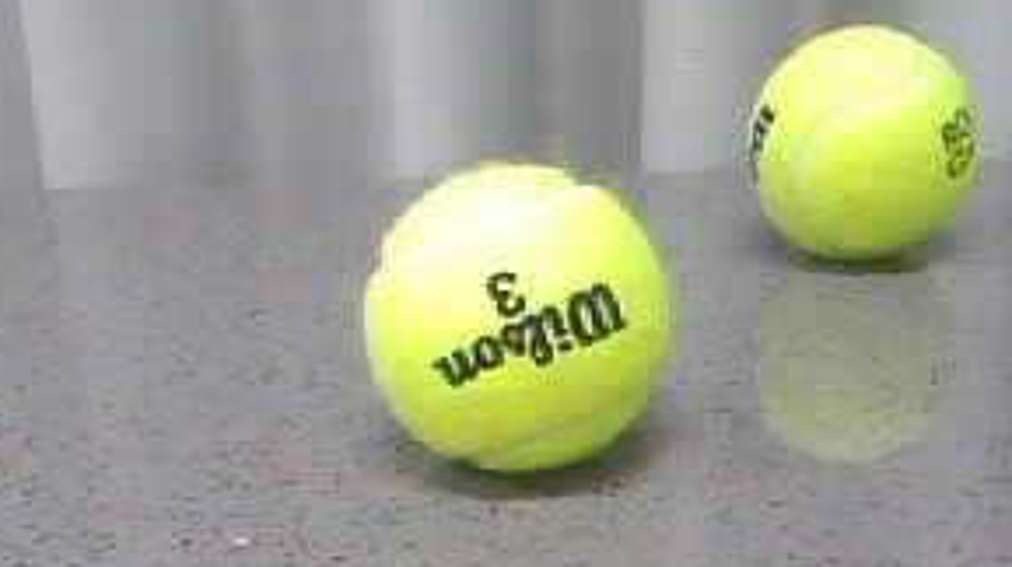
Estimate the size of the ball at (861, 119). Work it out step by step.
Real size ≈ 6.6 cm
Endpoints: (861, 26), (861, 257)
Apparent size = 257 - 26 = 231 px
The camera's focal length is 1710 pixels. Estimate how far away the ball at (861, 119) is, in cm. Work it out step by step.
Depth = focal length · real size / apparent size = 1710 · 6.6 / 231 = 48.9 cm
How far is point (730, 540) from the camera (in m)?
0.352
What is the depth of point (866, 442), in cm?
39.6
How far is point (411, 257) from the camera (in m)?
0.364
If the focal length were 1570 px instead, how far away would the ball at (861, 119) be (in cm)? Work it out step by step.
Depth = focal length · real size / apparent size = 1570 · 6.6 / 231 = 44.9 cm
